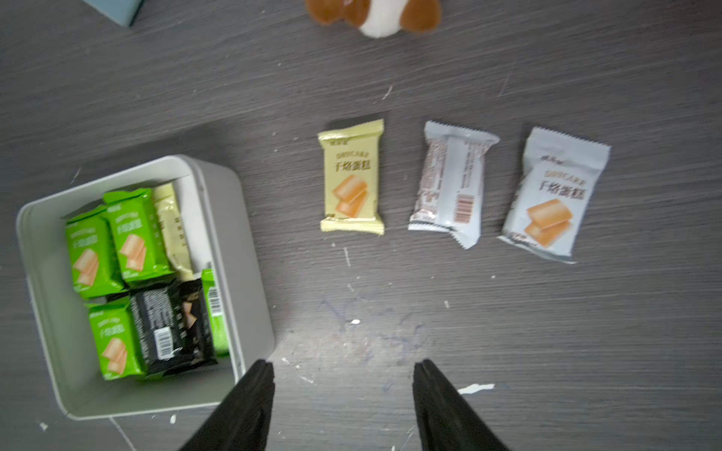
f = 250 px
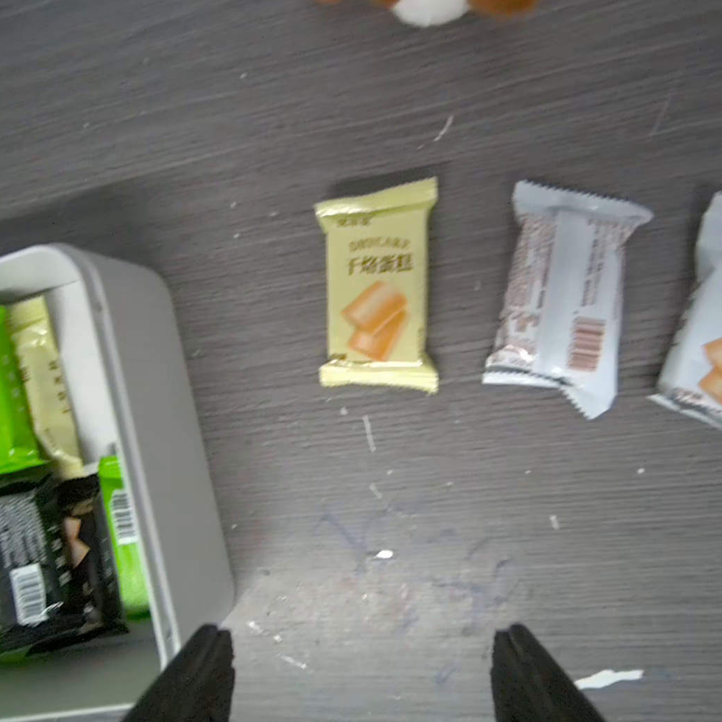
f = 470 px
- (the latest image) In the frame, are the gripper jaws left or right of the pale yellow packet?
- Right.
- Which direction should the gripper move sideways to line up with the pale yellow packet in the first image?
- Left.
